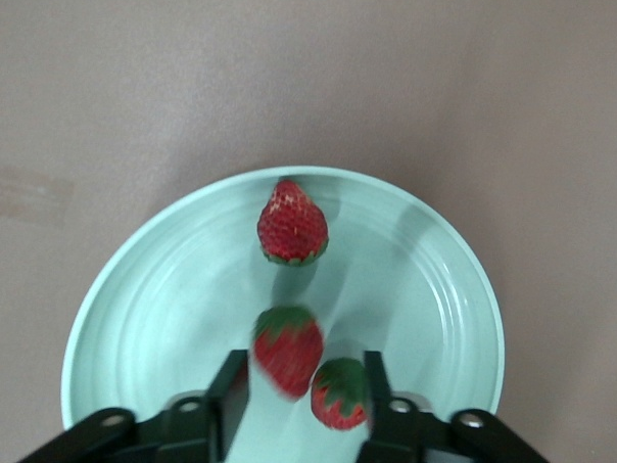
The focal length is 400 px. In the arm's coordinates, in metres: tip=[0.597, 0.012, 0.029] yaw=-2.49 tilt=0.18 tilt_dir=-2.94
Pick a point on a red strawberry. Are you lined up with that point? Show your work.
Red strawberry: at (291, 227)
Spot straight below the gripper: (303, 364)
Error right in the picture ≈ -0.003 m
Error up in the picture ≈ 0.059 m
Picture right, in the arm's axes = (cos(yaw), sin(yaw)) = (cos(-2.49), sin(-2.49)) = (-0.795, -0.606)
Picture up, in the arm's axes = (-sin(yaw), cos(yaw)) = (0.606, -0.795)
Move = error right × picture right + error up × picture up = -0.003 × (-0.795, -0.606) + 0.059 × (0.606, -0.795) = (0.038, -0.045) m
Target = tip + move = (0.597, 0.012) + (0.038, -0.045) = (0.635, -0.033) m
Distance to move = √(0.038² + (-0.045)²) = 0.059 m
Lined up (within 0.02 m)? 0.059 ≥ 0.02, so no
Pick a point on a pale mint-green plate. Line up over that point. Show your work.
Pale mint-green plate: at (398, 286)
Spot straight below the gripper: (303, 364)
Error right in the picture ≈ 0.051 m
Error up in the picture ≈ 0.023 m
Picture right, in the arm's axes = (cos(yaw), sin(yaw)) = (cos(-2.49), sin(-2.49)) = (-0.795, -0.606)
Picture up, in the arm's axes = (-sin(yaw), cos(yaw)) = (0.606, -0.795)
Move = error right × picture right + error up × picture up = 0.051 × (-0.795, -0.606) + 0.023 × (0.606, -0.795) = (-0.027, -0.049) m
Target = tip + move = (0.597, 0.012) + (-0.027, -0.049) = (0.570, -0.037) m
Distance to move = √((-0.027)² + (-0.049)²) = 0.056 m
Lined up already (within 0.02 m)? 0.056 ≥ 0.02, so no
